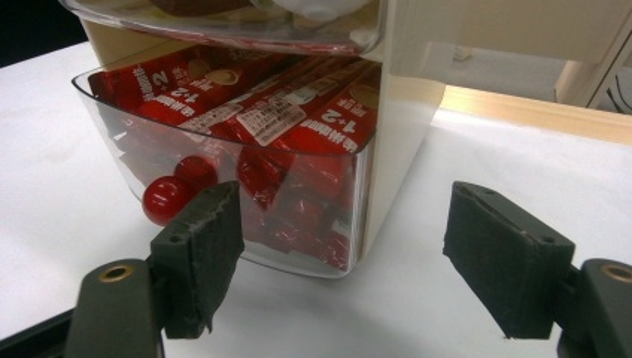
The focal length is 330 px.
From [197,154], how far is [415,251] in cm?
11.4

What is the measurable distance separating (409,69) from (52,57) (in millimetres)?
452

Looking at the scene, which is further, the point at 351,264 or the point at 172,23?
the point at 351,264

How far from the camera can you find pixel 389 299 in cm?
14.2

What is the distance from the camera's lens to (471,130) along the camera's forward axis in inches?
9.50

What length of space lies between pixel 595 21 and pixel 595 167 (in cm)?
128.2

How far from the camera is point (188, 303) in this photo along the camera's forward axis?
0.219 feet

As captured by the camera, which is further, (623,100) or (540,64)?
(540,64)

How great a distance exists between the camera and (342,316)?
136 millimetres

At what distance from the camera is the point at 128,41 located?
0.454 feet

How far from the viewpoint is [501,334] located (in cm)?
12.9

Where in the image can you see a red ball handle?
(163, 200)

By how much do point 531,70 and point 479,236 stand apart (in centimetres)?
222.3

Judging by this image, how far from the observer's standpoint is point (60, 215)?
0.186 m

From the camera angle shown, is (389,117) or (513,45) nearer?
(389,117)

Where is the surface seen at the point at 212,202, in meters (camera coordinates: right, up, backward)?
(-0.026, -0.006, -0.081)

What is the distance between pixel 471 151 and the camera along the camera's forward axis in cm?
22.2

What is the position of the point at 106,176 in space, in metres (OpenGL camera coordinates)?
(-0.137, 0.001, -0.212)
